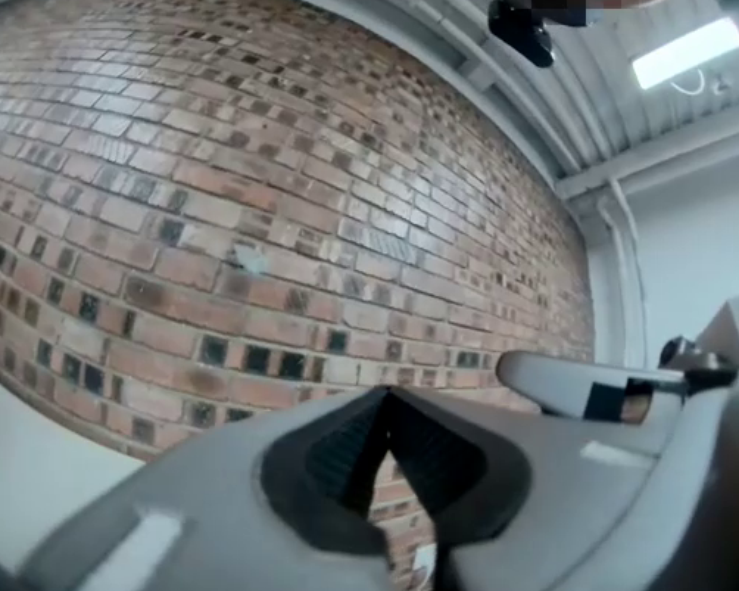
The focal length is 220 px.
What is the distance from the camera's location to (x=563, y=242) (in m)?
1.154

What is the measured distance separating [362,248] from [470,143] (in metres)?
0.732

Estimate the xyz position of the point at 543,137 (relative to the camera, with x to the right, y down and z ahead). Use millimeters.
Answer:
(1365, -1208, 1197)

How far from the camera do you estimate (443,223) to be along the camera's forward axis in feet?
1.957

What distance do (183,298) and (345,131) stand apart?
1.703 ft

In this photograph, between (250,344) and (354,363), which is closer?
(250,344)

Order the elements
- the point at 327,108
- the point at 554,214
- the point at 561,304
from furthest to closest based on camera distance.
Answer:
the point at 554,214, the point at 561,304, the point at 327,108

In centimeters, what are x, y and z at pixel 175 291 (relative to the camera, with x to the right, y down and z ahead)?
(-32.1, -0.2, 30.1)

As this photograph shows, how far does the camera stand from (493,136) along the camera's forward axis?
0.877 m

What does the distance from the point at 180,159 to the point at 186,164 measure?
0.018 meters

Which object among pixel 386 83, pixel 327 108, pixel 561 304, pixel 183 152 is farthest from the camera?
pixel 561 304

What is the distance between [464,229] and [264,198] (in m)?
0.564

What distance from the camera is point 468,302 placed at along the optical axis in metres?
0.609

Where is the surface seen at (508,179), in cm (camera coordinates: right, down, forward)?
(66.4, -54.7, 86.3)

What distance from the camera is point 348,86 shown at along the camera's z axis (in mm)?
498

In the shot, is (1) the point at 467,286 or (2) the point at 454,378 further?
(1) the point at 467,286

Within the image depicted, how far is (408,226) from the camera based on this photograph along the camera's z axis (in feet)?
1.748

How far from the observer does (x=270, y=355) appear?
36.4 centimetres

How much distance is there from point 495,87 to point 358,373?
1864 millimetres

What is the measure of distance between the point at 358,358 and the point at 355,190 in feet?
1.213

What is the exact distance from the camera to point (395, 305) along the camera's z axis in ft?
1.612

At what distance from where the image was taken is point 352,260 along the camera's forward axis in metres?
0.454
